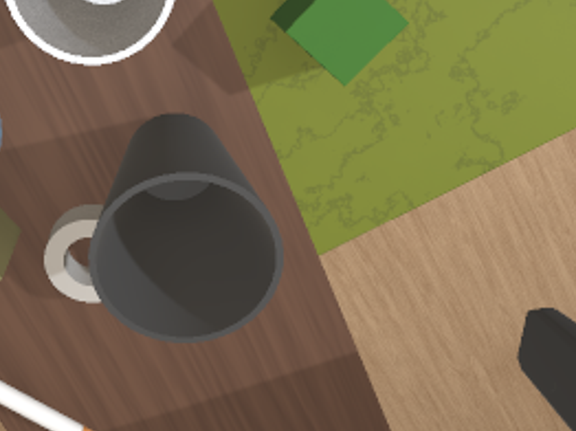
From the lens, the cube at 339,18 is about 0.29m away.
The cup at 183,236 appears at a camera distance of 0.33m.
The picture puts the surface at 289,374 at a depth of 0.43m.
